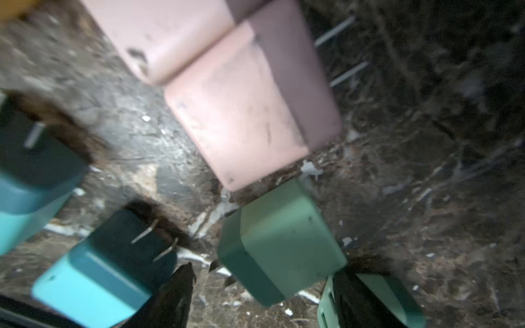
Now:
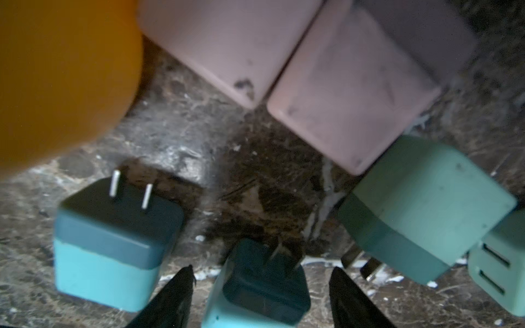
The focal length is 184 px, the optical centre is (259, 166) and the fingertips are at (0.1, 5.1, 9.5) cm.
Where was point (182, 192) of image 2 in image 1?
[71, 134]
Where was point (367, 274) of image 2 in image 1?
[228, 284]
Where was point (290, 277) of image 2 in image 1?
[155, 263]
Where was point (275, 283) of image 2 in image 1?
[131, 262]
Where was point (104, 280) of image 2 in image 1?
out of view
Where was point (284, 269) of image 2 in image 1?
[153, 254]
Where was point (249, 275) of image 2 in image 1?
[103, 245]
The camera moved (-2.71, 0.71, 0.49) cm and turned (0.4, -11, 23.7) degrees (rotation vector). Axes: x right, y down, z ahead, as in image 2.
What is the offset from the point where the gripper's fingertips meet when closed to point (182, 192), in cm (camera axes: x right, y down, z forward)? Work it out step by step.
Same point in image 1: (71, 134)
Lens distortion: small
With the camera's turn undone = (71, 134) rotated by (-0.4, 11, -23.7) degrees = (134, 200)
Disparity in x = 134 - 182 = -48 px
Pixels from centre = 134 - 259 = -125 px
Depth = (focal length × move right - pixels from centre × move ahead) / disparity = (184 × (-2.71) - (-125) × 0.49) / (-48) = (-498.64 - (-61.25)) / (-48) = -437.39 / (-48) = 9.1 cm
Right of the camera = (x - centre x) × depth / focal length = (182 - 259) × 9.1 / 184 = -3.8 cm
Down from the camera = (y - centre y) × depth / focal length = (192 - 166) × 9.1 / 184 = 1.3 cm
Offset = (right, down, depth) - fingertips = (-3.8, 1.3, 9.1) - (0.1, 5.1, 9.5) = (-3.9, -3.8, -0.4) cm
Between the fingers? no
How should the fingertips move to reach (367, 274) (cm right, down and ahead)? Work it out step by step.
Same point in image 1: (228, 284)
Lens distortion: small
With the camera's turn undone = (228, 284) rotated by (-0.4, 11, -23.7) degrees = (313, 282)
Disparity in x = 313 - 367 = -54 px
Pixels from centre = 313 - 259 = 54 px
Depth = (focal length × move right - pixels from centre × move ahead) / disparity = (184 × (-2.71) - 54 × 0.49) / (-54) = (-498.64 - 26.46) / (-54) = -525.1 / (-54) = 9.7 cm
Right of the camera ≈ 5.7 cm
Down from the camera ≈ 5.4 cm
Offset = (right, down, depth) - fingertips = (5.7, 5.4, 9.7) - (0.1, 5.1, 9.5) = (5.6, 0.3, 0.2) cm
Between the fingers? no
